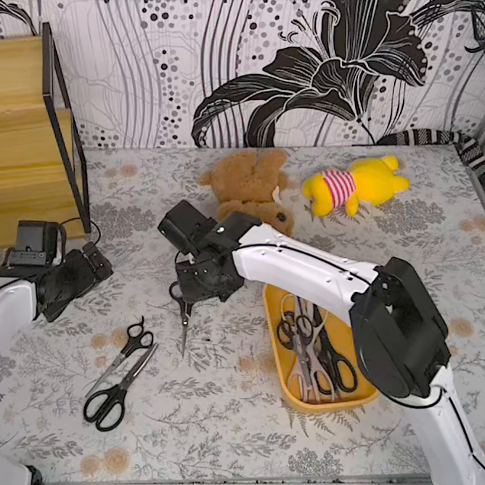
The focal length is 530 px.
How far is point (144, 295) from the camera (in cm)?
99.8
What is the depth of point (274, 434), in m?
0.836
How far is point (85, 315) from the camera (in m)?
0.976
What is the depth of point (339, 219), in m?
1.111
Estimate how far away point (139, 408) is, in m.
0.869
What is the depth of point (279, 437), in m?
0.833
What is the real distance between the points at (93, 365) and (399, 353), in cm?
55.0
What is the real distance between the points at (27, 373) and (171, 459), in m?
0.286
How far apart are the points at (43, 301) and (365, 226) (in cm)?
68.6
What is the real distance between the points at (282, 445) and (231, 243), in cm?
37.1
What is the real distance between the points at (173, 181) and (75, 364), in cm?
44.5
